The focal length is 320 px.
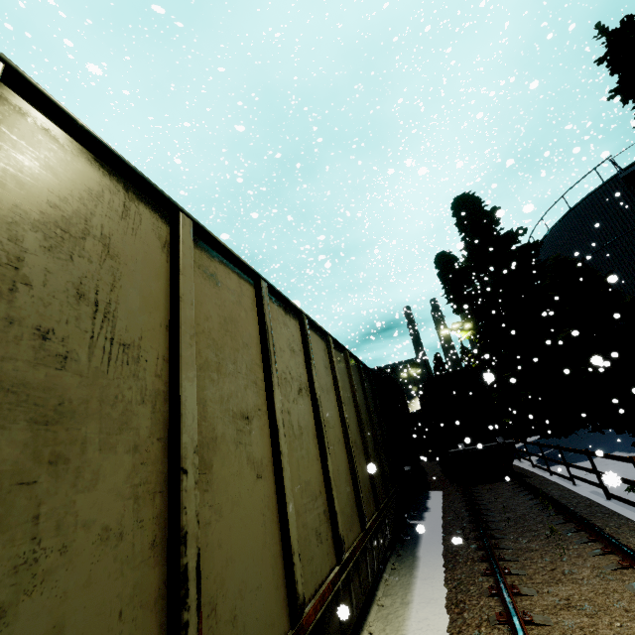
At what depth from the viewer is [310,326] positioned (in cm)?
471

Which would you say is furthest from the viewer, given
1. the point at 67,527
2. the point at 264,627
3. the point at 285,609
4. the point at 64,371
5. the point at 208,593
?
the point at 285,609

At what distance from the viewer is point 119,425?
1460mm

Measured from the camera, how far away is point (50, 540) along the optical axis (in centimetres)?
110

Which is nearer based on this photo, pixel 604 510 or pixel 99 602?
pixel 99 602

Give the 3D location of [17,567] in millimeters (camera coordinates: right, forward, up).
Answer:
(-950, 1005, -790)

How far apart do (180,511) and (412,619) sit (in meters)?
5.27

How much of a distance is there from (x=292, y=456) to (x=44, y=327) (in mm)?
2303

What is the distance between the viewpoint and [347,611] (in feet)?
8.68

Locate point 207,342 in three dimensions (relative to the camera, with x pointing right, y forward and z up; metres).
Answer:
(-0.78, 2.26, -0.18)

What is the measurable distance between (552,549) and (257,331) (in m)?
7.62

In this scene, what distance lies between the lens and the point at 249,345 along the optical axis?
9.25ft

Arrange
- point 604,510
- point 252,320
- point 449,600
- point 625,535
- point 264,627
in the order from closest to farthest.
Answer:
point 264,627
point 252,320
point 449,600
point 625,535
point 604,510

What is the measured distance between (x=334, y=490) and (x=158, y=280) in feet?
9.66

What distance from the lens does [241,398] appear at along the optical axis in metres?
2.47

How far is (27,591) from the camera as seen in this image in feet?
3.31

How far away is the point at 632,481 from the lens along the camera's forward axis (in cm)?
768

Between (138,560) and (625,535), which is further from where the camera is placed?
(625,535)

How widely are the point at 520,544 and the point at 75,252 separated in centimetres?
924

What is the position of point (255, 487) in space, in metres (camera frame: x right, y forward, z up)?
(-0.45, 2.31, -1.24)

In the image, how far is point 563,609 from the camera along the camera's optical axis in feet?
14.4

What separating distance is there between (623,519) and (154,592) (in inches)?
412

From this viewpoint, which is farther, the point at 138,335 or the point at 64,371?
the point at 138,335
